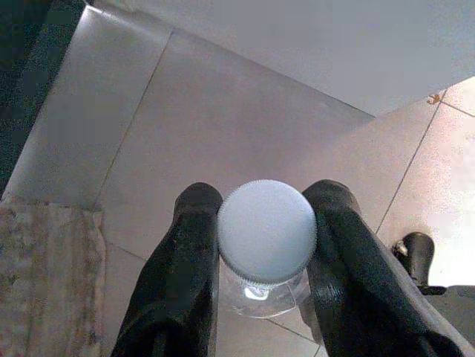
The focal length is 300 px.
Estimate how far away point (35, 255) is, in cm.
69.3
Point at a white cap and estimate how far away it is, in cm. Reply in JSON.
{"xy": [266, 219], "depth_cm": 7.9}
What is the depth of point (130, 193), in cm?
69.2
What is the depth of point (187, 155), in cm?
68.1
